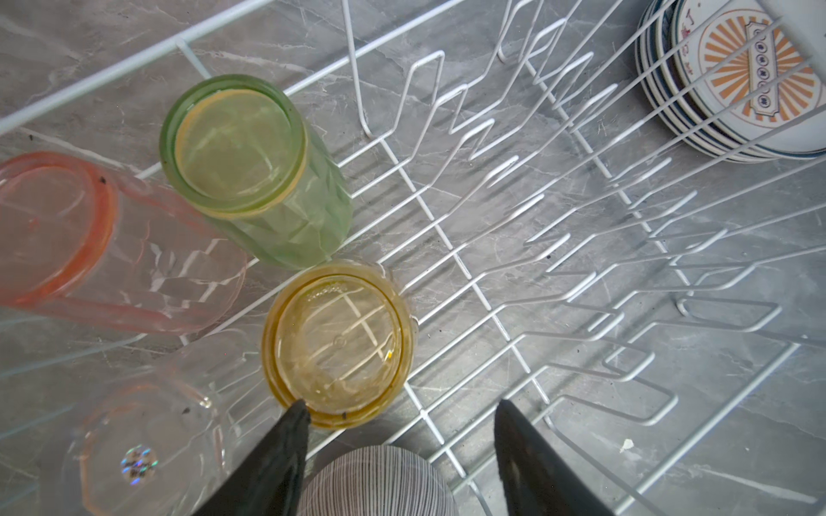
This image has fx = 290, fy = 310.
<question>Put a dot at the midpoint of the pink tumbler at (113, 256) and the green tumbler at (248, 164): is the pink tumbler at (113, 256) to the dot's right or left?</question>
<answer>left</answer>
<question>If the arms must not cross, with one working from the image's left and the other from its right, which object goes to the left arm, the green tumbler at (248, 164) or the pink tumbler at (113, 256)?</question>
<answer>the pink tumbler</answer>
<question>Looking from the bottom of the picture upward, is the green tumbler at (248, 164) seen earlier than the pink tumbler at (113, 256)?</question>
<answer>no</answer>
